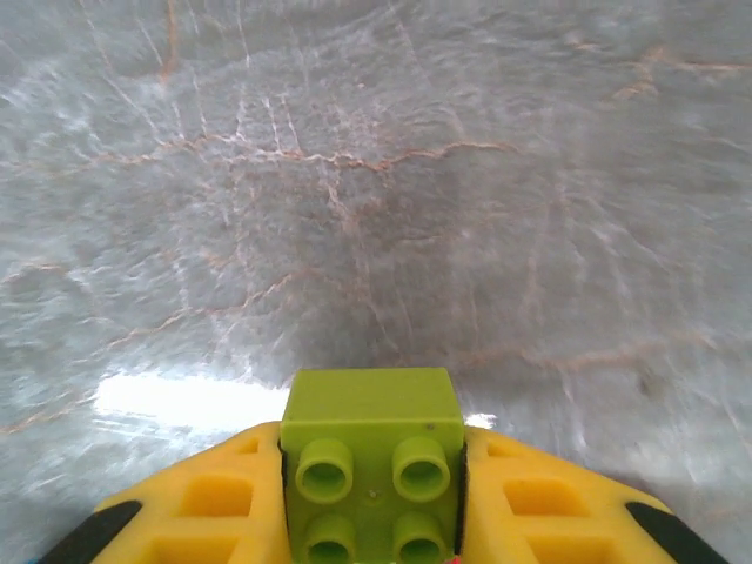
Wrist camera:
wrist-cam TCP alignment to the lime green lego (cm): left by 0.2; up by 1.3
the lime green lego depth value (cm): 7.8
